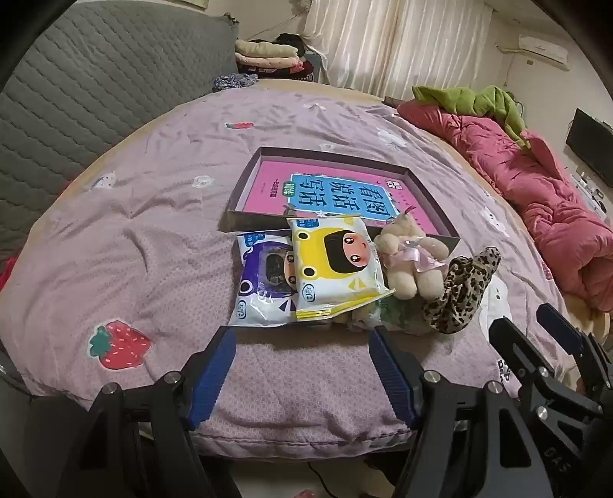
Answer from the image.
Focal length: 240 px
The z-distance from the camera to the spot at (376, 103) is 42.9 inches.
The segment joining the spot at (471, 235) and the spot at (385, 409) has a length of 13.7 inches.
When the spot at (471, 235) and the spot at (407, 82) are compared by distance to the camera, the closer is the spot at (471, 235).
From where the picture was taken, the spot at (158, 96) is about 22.0 inches away.
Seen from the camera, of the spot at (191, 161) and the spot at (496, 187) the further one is the spot at (496, 187).
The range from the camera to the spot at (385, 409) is 6.4 inches.
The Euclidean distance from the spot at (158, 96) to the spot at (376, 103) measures 45.1 inches.
